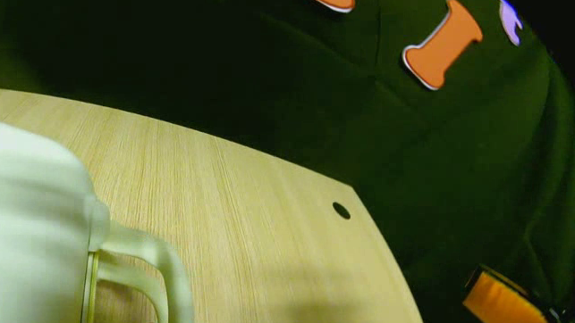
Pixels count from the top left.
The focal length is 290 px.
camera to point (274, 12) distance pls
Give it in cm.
41.7
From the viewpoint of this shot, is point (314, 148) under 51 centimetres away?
no
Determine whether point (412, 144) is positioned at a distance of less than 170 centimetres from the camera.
yes
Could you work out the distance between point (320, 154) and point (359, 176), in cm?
15.5
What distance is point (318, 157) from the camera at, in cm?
68.6
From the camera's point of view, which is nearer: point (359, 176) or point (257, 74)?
point (257, 74)
